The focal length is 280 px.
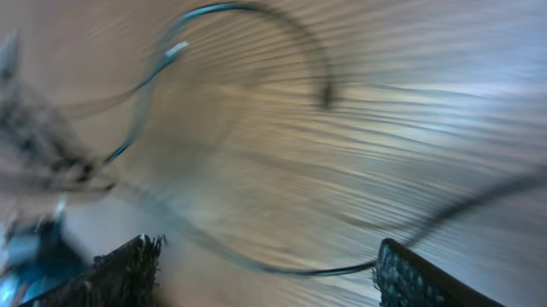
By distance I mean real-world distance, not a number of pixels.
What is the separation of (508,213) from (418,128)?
74 mm

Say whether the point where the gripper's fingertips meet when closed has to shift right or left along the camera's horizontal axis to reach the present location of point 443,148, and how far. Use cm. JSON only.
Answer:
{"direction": "right", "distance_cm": 11.7}

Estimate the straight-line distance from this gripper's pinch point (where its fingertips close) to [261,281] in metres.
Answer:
0.245

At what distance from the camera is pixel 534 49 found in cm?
15.5

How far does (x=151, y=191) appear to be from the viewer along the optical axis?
17.79 inches

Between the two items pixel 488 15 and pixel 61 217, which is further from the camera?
pixel 61 217

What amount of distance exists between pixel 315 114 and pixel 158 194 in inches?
12.08

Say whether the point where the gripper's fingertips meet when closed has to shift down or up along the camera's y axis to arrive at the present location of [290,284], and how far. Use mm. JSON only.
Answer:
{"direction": "down", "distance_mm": 102}

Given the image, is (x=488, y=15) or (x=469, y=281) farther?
(x=469, y=281)

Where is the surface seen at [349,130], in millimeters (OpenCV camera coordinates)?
(64, -18, 229)

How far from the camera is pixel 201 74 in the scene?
0.341 metres

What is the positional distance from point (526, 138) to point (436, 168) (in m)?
0.050

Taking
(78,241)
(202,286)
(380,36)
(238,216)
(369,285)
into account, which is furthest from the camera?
(78,241)

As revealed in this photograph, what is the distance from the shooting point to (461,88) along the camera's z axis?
178 millimetres

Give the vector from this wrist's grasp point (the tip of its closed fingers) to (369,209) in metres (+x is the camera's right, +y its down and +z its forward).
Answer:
(0.080, 0.012, 0.130)

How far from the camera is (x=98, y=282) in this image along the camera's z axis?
0.063 metres

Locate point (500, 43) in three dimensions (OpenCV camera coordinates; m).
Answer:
(0.136, -0.065, 0.164)

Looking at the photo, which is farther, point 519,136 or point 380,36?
point 380,36

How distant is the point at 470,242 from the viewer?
0.601 feet

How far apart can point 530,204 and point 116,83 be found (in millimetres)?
564

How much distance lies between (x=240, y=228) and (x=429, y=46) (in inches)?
10.10

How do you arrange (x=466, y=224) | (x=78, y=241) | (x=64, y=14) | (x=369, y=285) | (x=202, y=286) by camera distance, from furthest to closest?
1. (x=78, y=241)
2. (x=64, y=14)
3. (x=202, y=286)
4. (x=369, y=285)
5. (x=466, y=224)

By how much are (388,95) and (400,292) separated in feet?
0.523

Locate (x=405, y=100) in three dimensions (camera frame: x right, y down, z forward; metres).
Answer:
(0.097, -0.038, 0.200)

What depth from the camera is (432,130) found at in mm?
191

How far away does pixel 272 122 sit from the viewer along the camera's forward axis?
0.279 m

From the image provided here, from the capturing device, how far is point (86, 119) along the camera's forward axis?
610mm
